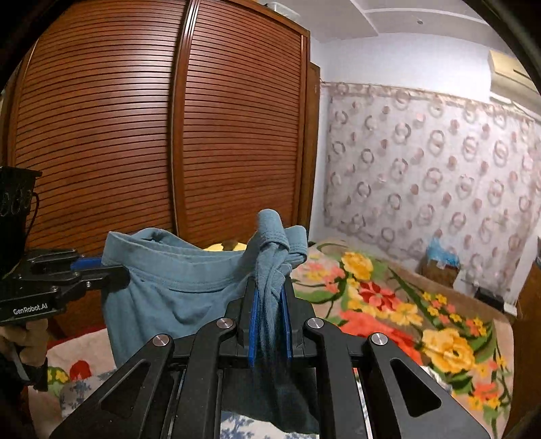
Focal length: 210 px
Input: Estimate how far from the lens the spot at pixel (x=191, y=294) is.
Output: 15.8 cm
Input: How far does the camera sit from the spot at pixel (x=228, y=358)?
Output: 6.6 cm
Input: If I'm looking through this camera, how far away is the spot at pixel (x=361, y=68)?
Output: 144.5 cm
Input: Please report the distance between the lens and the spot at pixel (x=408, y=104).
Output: 125.6 cm
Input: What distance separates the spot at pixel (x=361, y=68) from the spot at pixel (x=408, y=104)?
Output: 61.1 cm
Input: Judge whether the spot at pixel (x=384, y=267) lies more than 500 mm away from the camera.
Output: yep
